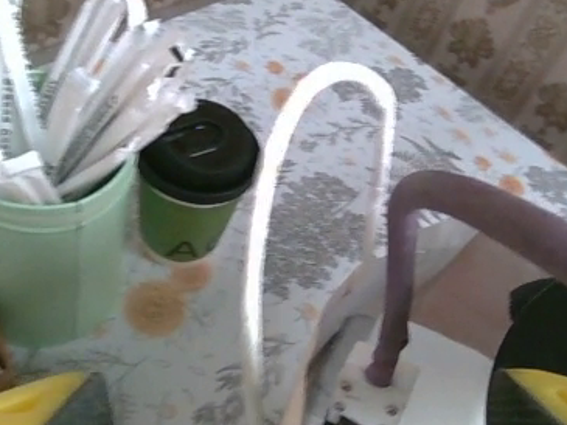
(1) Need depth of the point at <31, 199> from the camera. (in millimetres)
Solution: Somewhere near 292 millimetres.
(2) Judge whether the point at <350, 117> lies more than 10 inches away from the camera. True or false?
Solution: true
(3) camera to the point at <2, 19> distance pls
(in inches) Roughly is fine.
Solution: Roughly 12 inches.
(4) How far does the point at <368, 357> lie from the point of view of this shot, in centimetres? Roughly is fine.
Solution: It's about 20 centimetres away.
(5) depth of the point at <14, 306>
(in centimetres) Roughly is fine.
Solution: Depth: 38 centimetres.
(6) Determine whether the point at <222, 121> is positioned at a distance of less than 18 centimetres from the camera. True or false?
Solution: false
